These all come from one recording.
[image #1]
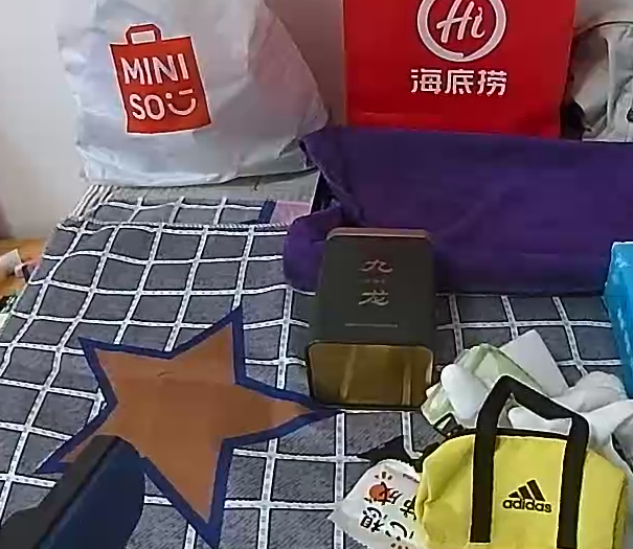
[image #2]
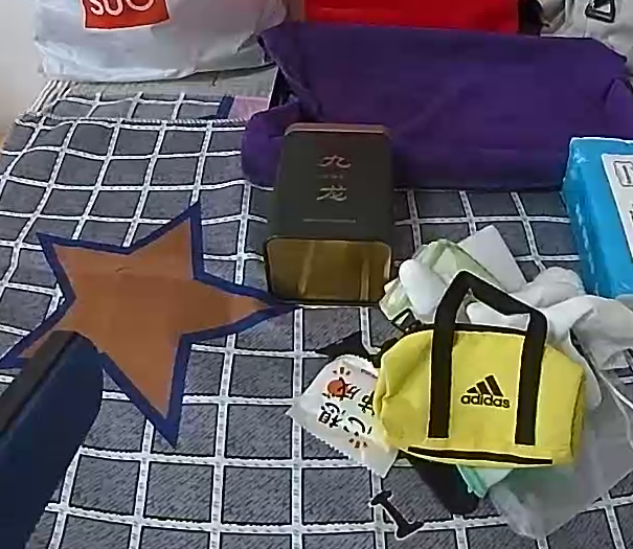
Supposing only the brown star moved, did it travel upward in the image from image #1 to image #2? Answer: Yes
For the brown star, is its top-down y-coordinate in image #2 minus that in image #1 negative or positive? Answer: Negative
